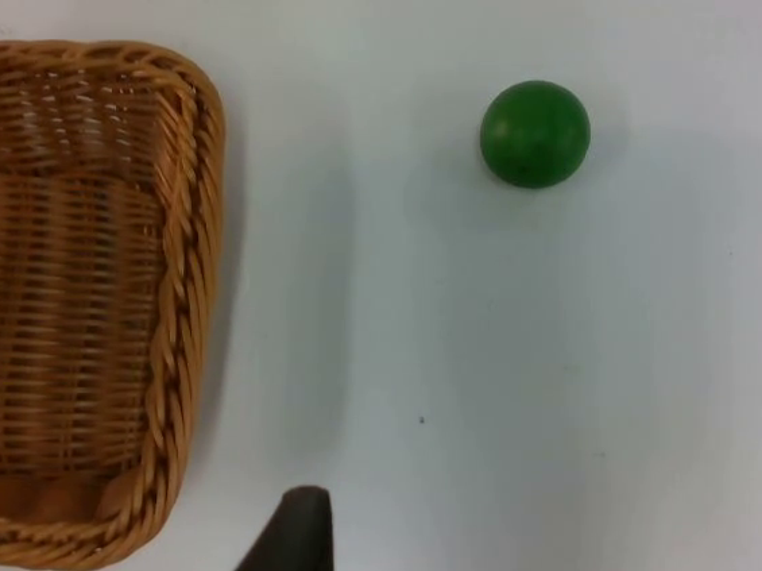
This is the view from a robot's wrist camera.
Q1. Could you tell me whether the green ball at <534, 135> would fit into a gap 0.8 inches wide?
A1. nope

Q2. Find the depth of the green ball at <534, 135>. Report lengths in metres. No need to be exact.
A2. 0.33 metres

